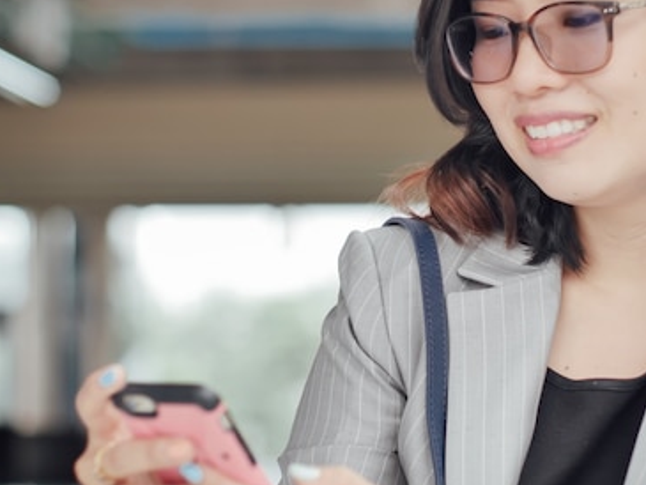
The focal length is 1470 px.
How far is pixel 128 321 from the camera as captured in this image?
13388 millimetres

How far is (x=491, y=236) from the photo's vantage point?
1830 mm

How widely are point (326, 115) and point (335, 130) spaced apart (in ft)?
0.48

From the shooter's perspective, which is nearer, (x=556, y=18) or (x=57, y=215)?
(x=556, y=18)

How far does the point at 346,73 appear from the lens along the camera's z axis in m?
12.4

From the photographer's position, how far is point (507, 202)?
183 cm

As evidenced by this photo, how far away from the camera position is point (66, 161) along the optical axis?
1265 cm

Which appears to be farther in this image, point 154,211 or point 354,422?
point 154,211

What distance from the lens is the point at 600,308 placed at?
1752mm

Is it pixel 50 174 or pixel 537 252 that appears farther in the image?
pixel 50 174

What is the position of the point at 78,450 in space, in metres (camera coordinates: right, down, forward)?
(-1.28, 1.09, 7.75)

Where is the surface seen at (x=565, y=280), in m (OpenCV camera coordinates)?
(0.30, 0.05, 1.80)

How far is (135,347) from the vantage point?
13436 millimetres

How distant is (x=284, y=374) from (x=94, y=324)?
1760 mm

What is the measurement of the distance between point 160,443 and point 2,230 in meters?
12.2

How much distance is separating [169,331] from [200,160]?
183 centimetres

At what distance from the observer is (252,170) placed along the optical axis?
1249cm

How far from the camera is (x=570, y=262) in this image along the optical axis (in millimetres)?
1791

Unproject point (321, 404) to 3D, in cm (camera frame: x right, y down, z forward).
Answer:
(0, 18, 168)

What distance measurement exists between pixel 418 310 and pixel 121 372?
49 cm

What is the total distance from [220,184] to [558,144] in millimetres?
11059
